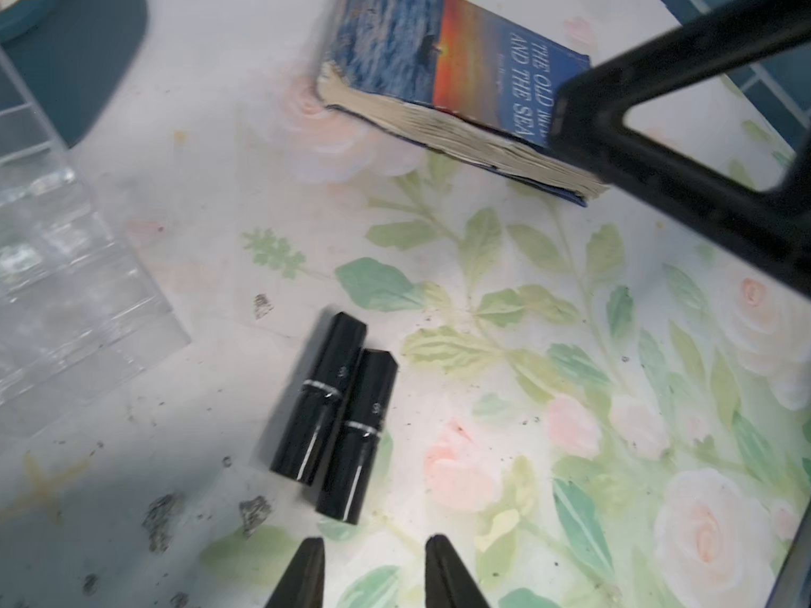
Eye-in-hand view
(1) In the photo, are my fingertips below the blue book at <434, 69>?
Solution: yes
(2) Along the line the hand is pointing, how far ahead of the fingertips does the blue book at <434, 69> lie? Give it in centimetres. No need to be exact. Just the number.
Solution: 22
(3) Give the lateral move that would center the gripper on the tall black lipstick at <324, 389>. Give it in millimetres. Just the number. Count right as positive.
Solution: -23
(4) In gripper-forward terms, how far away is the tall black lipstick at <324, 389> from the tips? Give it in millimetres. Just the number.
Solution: 74
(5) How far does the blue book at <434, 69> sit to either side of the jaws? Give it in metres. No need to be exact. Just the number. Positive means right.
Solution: +0.04
